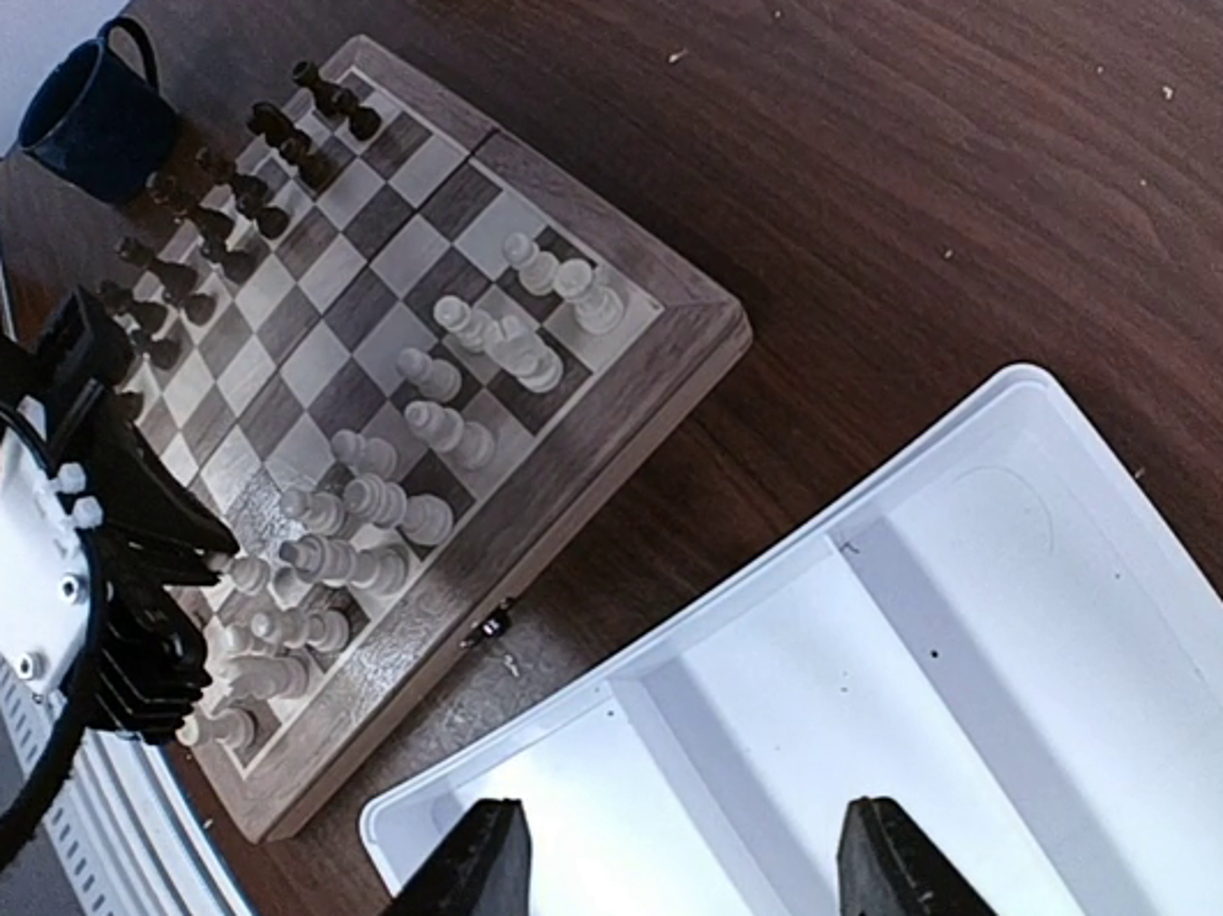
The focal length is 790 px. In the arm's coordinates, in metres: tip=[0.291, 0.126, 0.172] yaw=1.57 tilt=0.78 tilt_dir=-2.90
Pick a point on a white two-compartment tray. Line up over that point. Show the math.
White two-compartment tray: pixel (991, 647)
Going straight down, the gripper lands at: (799, 747)
Error right in the picture ≈ 0.065 m
Error up in the picture ≈ 0.028 m
Picture right, in the arm's axes = (cos(yaw), sin(yaw)) = (cos(1.57), sin(1.57)) = (0.001, 1.000)
Picture up, in the arm's axes = (-sin(yaw), cos(yaw)) = (-1.000, 0.001)
Move = error right × picture right + error up × picture up = 0.065 × (0.001, 1.000) + 0.028 × (-1.000, 0.001) = (-0.028, 0.065) m
Target = tip + move = (0.291, 0.126) + (-0.028, 0.065) = (0.263, 0.191) m
Distance to move = √((-0.028)² + 0.065²) = 0.071 m
Lined up already (within 0.02 m)? 0.071 ≥ 0.02, so no
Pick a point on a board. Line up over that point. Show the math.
Board: pixel (287, 365)
Going straight down, the gripper lands at: (799, 747)
Error right in the picture ≈ -0.204 m
Error up in the picture ≈ 0.151 m
Picture right, in the arm's axes = (cos(yaw), sin(yaw)) = (cos(1.57), sin(1.57)) = (0.001, 1.000)
Picture up, in the arm's axes = (-sin(yaw), cos(yaw)) = (-1.000, 0.001)
Move = error right × picture right + error up × picture up = -0.204 × (0.001, 1.000) + 0.151 × (-1.000, 0.001) = (-0.151, -0.204) m
Target = tip + move = (0.291, 0.126) + (-0.151, -0.204) = (0.140, -0.078) m
Distance to move = √((-0.151)² + (-0.204)²) = 0.254 m
Lined up already (within 0.02 m)? 0.254 ≥ 0.02, so no
